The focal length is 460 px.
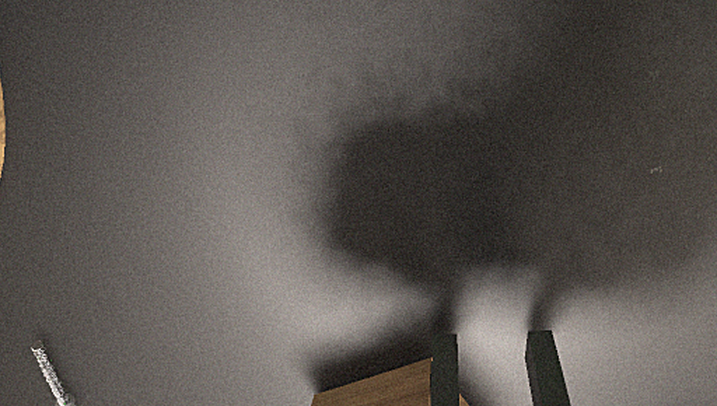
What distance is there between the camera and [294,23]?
87 mm

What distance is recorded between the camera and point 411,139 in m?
0.09

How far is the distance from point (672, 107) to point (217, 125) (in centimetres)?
9.9

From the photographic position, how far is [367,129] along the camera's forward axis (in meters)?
0.10

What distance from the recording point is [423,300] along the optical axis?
0.11m

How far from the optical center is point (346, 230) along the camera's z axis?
0.11 m

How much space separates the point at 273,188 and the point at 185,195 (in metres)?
0.03

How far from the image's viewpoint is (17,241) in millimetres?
135

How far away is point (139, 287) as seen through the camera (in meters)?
0.13

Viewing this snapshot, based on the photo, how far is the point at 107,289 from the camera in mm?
134

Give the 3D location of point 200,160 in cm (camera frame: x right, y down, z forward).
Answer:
(-3.8, -1.1, 10.6)

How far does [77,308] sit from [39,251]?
0.03 meters

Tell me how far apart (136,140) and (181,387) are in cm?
9.2

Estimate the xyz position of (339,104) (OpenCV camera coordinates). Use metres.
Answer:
(-0.004, -0.020, 0.093)
